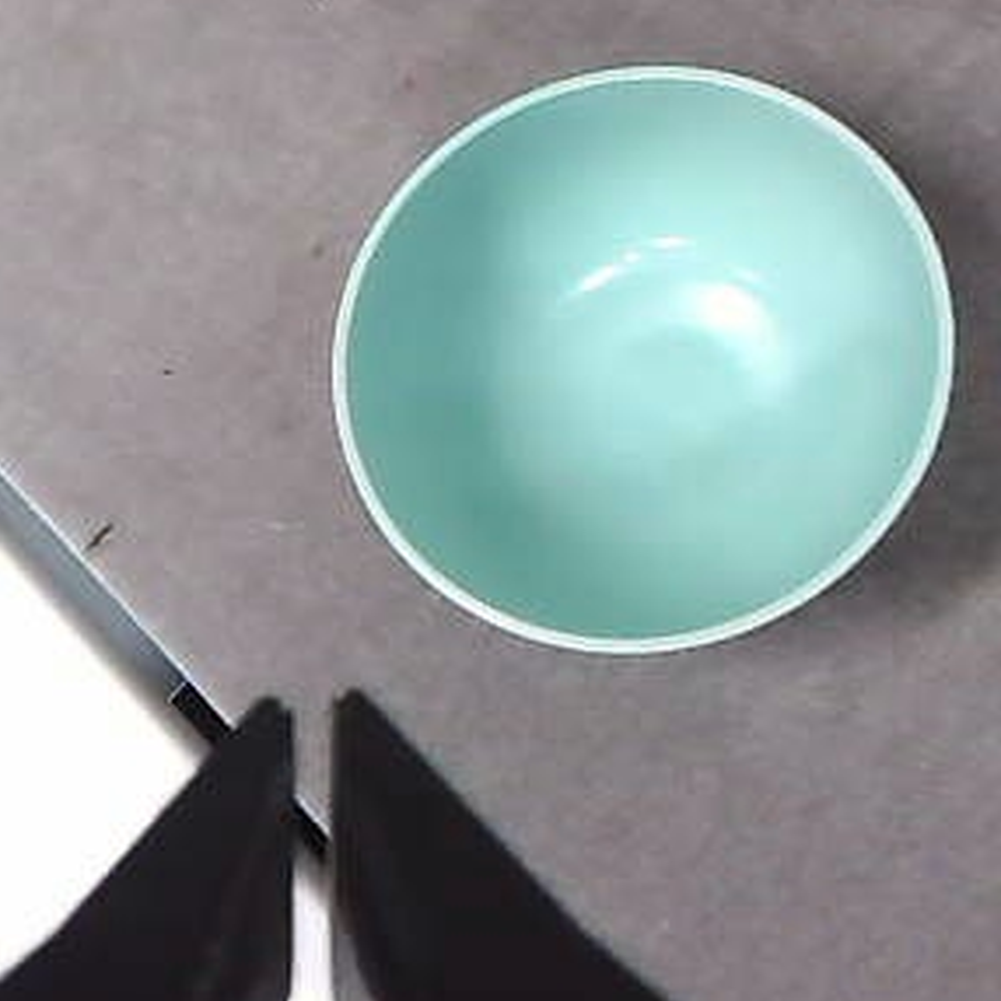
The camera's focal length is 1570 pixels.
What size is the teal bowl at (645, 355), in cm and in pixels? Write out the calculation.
Physical size ≈ 12.3 cm
Opposite edges: (334, 362), (953, 362)
Size in pixels = 953 - 334 = 619 px
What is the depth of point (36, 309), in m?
0.425
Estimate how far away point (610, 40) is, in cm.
38.9
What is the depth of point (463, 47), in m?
0.403
